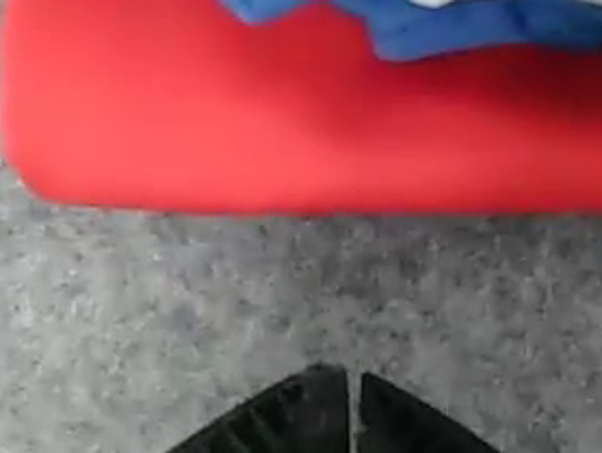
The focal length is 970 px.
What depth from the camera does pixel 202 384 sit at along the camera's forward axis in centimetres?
14.1

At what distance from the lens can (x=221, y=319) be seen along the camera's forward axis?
0.466ft

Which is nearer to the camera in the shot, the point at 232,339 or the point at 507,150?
the point at 507,150

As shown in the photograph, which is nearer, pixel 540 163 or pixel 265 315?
pixel 540 163

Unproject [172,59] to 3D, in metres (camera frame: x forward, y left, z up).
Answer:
(0.116, 0.015, 0.019)

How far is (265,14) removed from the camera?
0.11 m

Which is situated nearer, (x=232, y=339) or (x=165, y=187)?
(x=165, y=187)

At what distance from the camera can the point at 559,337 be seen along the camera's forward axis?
5.37 inches

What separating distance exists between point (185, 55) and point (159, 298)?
41 millimetres

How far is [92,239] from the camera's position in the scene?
0.14 metres

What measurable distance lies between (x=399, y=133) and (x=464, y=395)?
0.05 metres

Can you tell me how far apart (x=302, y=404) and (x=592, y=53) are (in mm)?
55

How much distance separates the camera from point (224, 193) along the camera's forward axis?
0.12 m

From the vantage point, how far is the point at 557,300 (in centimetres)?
13.7

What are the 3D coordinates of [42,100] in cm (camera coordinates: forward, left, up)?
(12.1, 3.0, 1.5)

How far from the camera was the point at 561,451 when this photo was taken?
0.14 m

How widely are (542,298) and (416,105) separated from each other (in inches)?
1.67

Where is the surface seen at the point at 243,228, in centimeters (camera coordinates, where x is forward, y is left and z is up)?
(14.3, 0.8, 0.0)

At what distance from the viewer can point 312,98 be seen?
112mm

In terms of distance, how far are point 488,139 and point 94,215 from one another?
0.209ft
